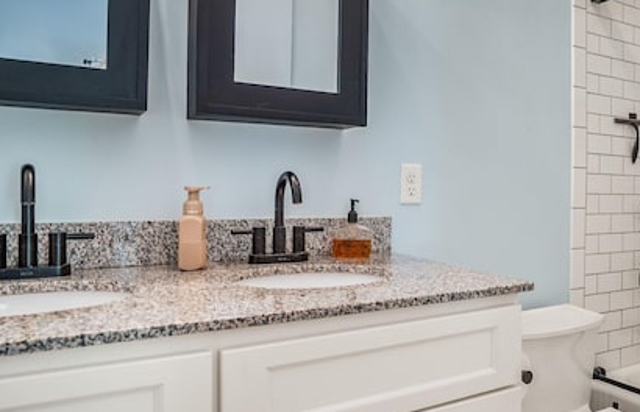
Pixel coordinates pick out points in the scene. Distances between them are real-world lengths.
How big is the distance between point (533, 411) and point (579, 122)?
3.75ft

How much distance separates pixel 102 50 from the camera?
129 cm

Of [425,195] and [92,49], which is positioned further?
[425,195]

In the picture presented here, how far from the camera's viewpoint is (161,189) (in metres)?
1.41

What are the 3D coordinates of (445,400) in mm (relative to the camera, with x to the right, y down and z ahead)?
(258, 397, 1079)

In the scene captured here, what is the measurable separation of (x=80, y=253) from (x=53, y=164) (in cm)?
21

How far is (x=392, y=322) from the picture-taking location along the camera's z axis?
102 cm

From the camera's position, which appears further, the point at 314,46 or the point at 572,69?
the point at 572,69

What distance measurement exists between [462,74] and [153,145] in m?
1.04

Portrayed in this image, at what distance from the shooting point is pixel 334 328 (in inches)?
38.4

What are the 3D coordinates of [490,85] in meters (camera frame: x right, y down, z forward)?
(0.61, -0.43, 1.87)

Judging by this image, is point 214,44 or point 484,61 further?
point 484,61

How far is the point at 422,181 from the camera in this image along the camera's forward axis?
68.6 inches

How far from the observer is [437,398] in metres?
1.07

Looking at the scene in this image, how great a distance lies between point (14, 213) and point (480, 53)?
4.83 ft

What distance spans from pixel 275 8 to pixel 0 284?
919mm

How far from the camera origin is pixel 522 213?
1946 millimetres

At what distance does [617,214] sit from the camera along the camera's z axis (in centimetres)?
220

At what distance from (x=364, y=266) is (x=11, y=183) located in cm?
84

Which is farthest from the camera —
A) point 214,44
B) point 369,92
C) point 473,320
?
point 369,92

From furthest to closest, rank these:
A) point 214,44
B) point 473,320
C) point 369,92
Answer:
point 369,92
point 214,44
point 473,320

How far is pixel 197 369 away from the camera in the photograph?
86cm

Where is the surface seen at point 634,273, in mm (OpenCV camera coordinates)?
(1391, 300, 2256)
